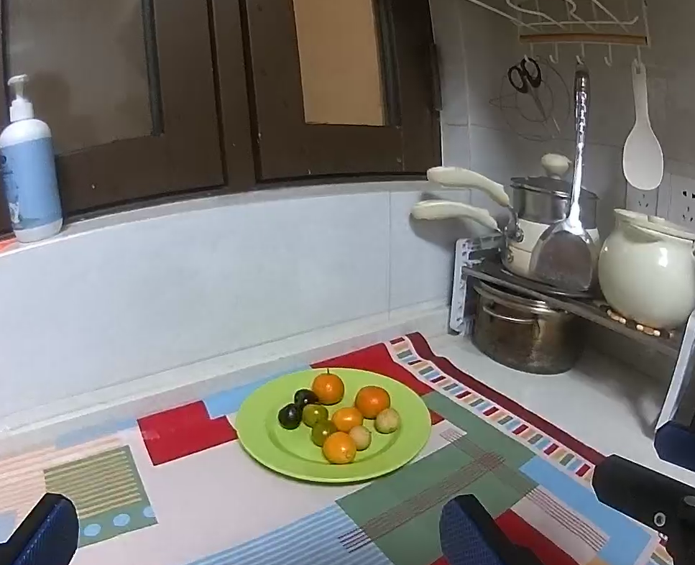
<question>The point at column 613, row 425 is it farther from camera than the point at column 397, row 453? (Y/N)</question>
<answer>Y.</answer>
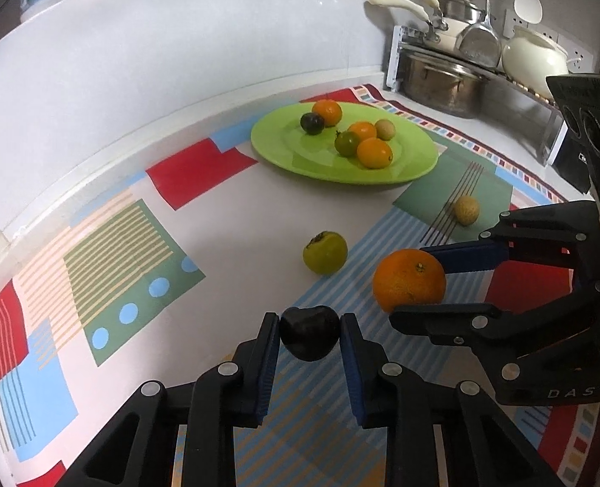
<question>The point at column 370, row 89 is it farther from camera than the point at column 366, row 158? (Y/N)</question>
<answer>Y.</answer>
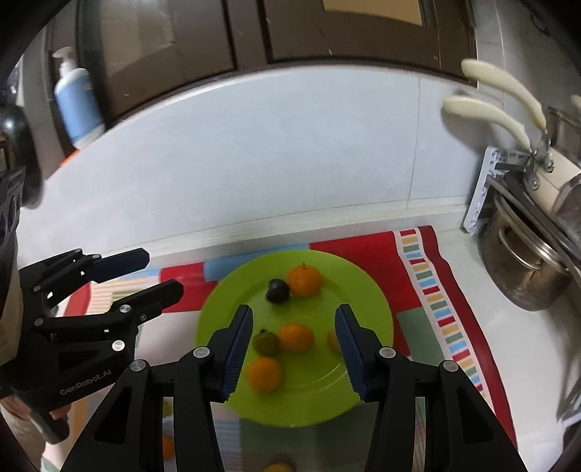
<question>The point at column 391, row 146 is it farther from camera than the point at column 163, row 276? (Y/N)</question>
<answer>N.</answer>
